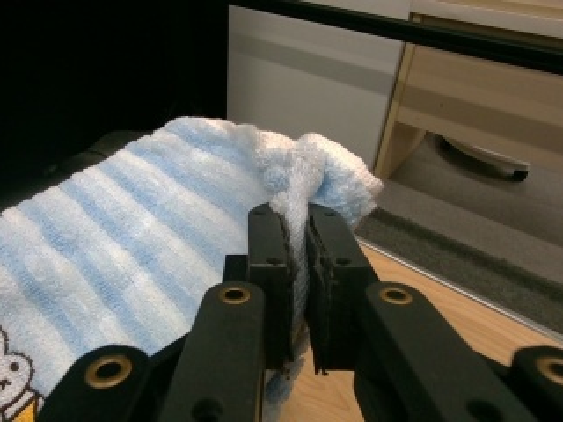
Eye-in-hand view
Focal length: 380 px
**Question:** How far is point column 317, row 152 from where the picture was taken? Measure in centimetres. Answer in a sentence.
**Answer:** Seen from the camera, point column 317, row 152 lies at a depth of 14.0 cm.

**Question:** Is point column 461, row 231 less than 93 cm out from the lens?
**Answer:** no

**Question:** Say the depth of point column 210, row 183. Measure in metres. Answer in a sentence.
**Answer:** The depth of point column 210, row 183 is 0.167 m.

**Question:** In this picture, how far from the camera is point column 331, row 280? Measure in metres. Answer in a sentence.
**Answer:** From the viewpoint of this photo, point column 331, row 280 is 0.077 m away.

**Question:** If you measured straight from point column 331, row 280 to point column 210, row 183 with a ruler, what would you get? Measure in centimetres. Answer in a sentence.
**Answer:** distance from point column 331, row 280 to point column 210, row 183 is roughly 10.2 cm

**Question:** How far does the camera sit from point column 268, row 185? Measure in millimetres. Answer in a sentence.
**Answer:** The range from the camera to point column 268, row 185 is 150 mm.

